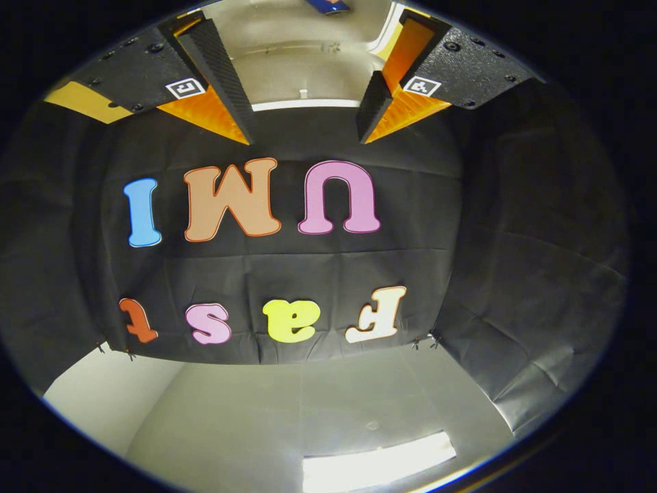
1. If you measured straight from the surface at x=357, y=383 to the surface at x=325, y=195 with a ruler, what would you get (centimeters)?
approximately 182 cm
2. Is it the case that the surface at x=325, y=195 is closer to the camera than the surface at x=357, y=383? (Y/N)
Y
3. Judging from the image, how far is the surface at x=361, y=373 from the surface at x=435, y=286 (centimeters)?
approximately 140 cm
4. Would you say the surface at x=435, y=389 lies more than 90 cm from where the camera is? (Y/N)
Y
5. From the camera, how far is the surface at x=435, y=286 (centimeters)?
approximately 87 cm
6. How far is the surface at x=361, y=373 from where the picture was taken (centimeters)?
approximately 167 cm
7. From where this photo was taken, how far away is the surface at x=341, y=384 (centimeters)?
approximately 157 cm
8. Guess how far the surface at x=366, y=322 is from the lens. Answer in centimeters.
approximately 86 cm
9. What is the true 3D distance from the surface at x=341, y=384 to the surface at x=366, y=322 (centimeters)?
approximately 125 cm
